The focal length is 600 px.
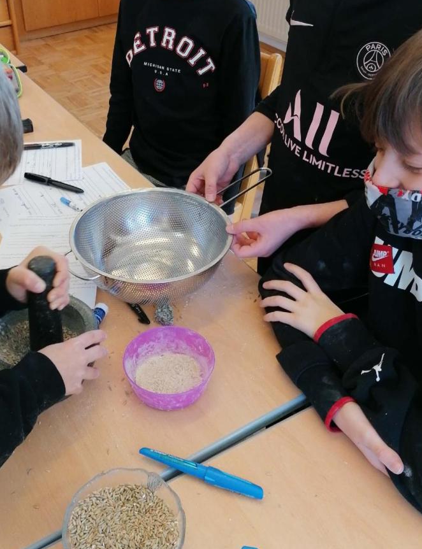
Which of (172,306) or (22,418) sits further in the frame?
(172,306)

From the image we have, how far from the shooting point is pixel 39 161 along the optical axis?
131 cm

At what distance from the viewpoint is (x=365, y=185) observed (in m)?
0.88

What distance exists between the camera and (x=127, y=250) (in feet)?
3.43

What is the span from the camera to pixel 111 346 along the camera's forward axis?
35.3 inches

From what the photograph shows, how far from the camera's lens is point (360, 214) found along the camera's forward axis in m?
0.95

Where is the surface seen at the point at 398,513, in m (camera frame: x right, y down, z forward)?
(0.21, 0.27, 0.72)

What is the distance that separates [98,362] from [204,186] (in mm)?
477

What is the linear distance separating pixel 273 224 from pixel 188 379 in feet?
1.10

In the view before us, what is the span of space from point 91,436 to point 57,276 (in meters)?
0.21

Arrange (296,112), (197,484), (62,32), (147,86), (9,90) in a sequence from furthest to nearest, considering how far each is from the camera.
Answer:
1. (62,32)
2. (147,86)
3. (296,112)
4. (197,484)
5. (9,90)

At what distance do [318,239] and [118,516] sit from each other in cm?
52

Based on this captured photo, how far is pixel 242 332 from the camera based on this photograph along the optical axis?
3.07 feet

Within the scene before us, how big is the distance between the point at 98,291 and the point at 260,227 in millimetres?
294

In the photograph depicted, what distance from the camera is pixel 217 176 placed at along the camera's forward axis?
119 cm

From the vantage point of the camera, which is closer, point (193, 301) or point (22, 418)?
point (22, 418)

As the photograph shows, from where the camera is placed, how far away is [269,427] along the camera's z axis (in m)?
0.80

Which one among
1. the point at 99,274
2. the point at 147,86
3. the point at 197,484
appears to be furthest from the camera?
the point at 147,86

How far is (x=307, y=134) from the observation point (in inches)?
44.4

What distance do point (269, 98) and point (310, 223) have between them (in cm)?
36

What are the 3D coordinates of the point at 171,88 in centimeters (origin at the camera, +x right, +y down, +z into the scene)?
(-11, -50, 160)

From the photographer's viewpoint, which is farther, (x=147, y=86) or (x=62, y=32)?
(x=62, y=32)

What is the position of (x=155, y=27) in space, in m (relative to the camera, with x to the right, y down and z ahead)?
(-0.15, -0.66, 1.56)
